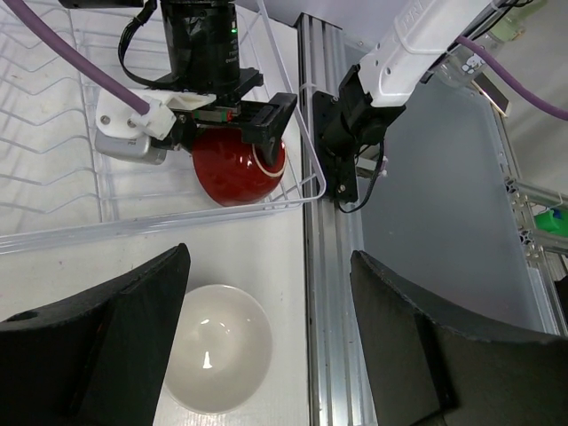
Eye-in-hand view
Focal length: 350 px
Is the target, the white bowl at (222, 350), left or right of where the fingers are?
That's left.

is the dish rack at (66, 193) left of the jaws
yes

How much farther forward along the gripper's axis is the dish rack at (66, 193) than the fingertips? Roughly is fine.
I'd say 17 centimetres.

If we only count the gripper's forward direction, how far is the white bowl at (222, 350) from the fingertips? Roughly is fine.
Close to 5 centimetres.

